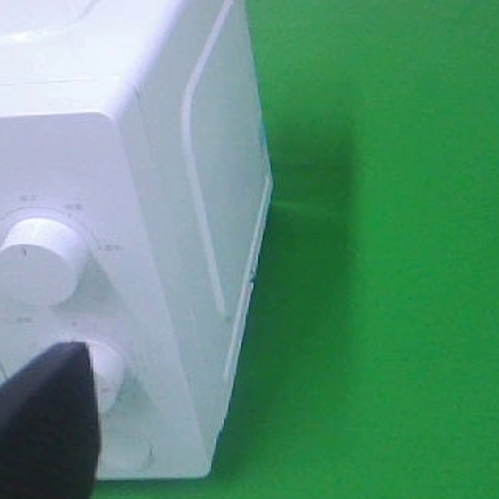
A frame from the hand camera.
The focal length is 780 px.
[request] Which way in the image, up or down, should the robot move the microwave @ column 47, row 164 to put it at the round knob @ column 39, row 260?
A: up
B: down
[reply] B
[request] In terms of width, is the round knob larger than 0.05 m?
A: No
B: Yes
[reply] A
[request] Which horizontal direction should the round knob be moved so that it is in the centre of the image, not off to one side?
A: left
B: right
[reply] B
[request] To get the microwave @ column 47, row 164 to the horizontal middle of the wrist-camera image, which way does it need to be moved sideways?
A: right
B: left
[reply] A
